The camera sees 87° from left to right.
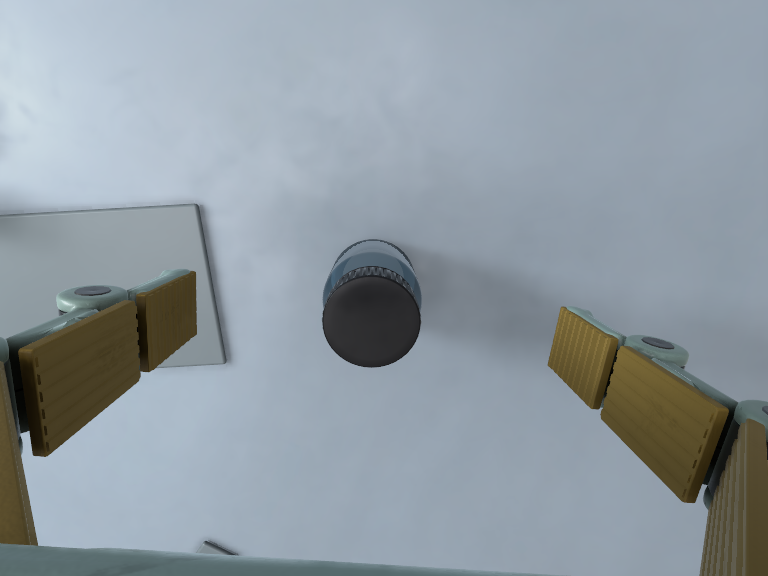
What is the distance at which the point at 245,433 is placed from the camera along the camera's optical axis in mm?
326

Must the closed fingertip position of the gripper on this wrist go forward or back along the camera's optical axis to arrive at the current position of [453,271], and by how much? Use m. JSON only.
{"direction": "forward", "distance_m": 0.093}

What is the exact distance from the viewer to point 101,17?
245 millimetres

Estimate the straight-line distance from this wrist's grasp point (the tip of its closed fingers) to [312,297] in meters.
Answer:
0.109

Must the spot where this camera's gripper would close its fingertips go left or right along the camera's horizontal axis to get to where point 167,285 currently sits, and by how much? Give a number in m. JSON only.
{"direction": "left", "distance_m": 0.086}

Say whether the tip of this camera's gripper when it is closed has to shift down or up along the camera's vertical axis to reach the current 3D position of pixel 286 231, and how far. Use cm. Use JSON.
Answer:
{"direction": "up", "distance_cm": 5.5}

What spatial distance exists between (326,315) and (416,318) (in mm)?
46

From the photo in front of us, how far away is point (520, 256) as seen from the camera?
11.42 inches

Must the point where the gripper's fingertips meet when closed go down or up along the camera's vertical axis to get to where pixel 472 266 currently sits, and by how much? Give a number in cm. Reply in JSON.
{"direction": "up", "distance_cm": 3.1}

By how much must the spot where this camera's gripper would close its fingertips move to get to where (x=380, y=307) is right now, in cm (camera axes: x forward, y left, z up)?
(0.4, -0.1, 0.6)

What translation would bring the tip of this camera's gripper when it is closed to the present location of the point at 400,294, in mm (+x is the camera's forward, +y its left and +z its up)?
(3, -11, 12)

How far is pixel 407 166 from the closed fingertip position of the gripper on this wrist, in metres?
0.123

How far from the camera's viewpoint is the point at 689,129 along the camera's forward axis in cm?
26.8

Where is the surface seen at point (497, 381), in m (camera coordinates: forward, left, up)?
(0.317, -0.089, -0.074)

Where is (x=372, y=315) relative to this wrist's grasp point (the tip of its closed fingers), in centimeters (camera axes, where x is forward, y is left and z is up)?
(0.6, 0.4, 0.2)

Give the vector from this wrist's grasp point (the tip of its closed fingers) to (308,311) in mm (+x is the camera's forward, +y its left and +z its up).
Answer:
(99, 54, -2)

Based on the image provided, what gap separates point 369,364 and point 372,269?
0.164 feet

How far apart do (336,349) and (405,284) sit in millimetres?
50

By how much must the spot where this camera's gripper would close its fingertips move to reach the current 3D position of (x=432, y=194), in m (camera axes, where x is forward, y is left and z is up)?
(0.078, -0.036, 0.080)

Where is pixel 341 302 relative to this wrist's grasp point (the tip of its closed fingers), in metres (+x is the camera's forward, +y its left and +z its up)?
(0.003, 0.019, 0.008)
